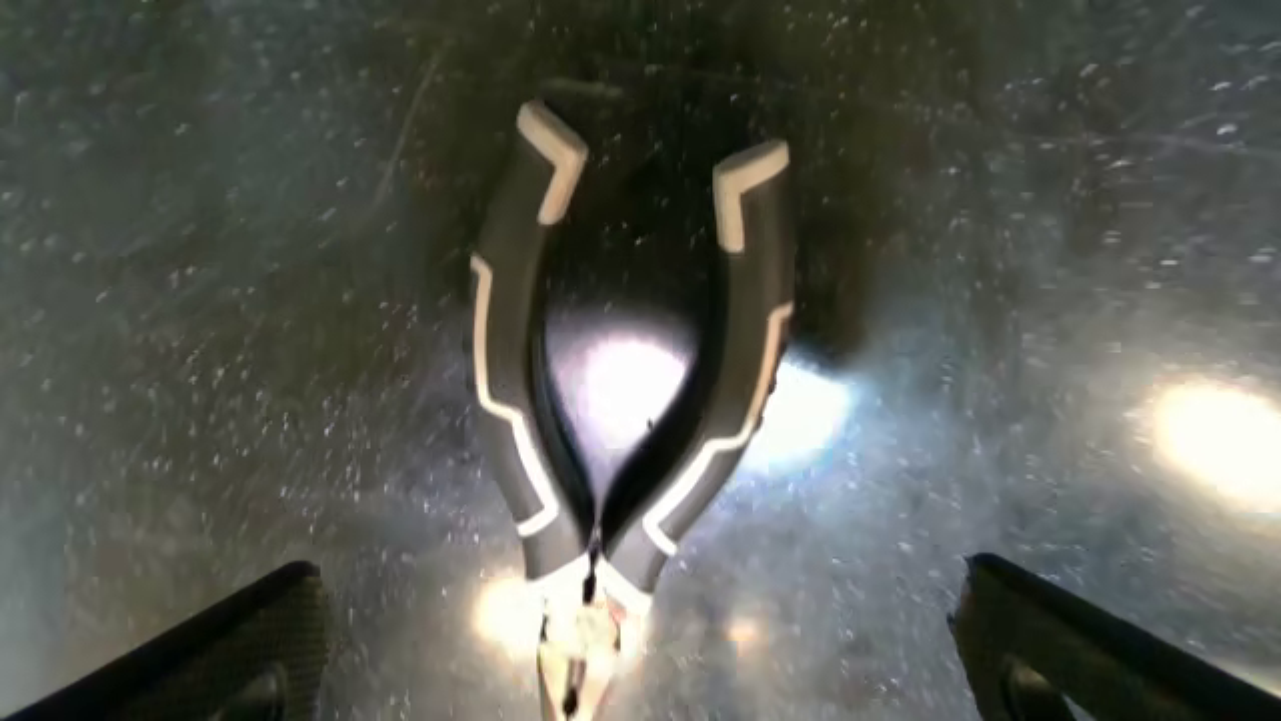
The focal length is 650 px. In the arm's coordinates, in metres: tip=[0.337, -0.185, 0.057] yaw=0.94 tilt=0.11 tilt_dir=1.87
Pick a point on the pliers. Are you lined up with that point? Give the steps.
Pliers: at (593, 557)
Going straight down, the gripper lands at: (627, 450)
Error right in the picture ≈ -0.008 m
Error up in the picture ≈ -0.022 m
Picture right, in the arm's axes = (cos(yaw), sin(yaw)) = (cos(0.94), sin(0.94)) = (0.590, 0.808)
Picture up, in the arm's axes = (-sin(yaw), cos(yaw)) = (-0.808, 0.590)
Move = error right × picture right + error up × picture up = -0.008 × (0.590, 0.808) + (-0.022) × (-0.808, 0.590) = (0.013, -0.019) m
Target = tip + move = (0.337, -0.185) + (0.013, -0.019) = (0.350, -0.204) m
Distance to move = √(0.013² + (-0.019)²) = 0.023 m
Lined up (within 0.02 m)? 0.023 ≥ 0.02, so no
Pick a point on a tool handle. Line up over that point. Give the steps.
Tool handle: at (749, 179)
Going straight down, the gripper lands at: (627, 450)
Error right in the picture ≈ 0.020 m
Error up in the picture ≈ 0.058 m
Picture right, in the arm's axes = (cos(yaw), sin(yaw)) = (cos(0.94), sin(0.94)) = (0.590, 0.808)
Picture up, in the arm's axes = (-sin(yaw), cos(yaw)) = (-0.808, 0.590)
Move = error right × picture right + error up × picture up = 0.020 × (0.590, 0.808) + 0.058 × (-0.808, 0.590) = (-0.035, 0.050) m
Target = tip + move = (0.337, -0.185) + (-0.035, 0.050) = (0.302, -0.135) m
Distance to move = √((-0.035)² + 0.050²) = 0.061 m
Lined up to begin with (within 0.02 m)? 0.061 ≥ 0.02, so no
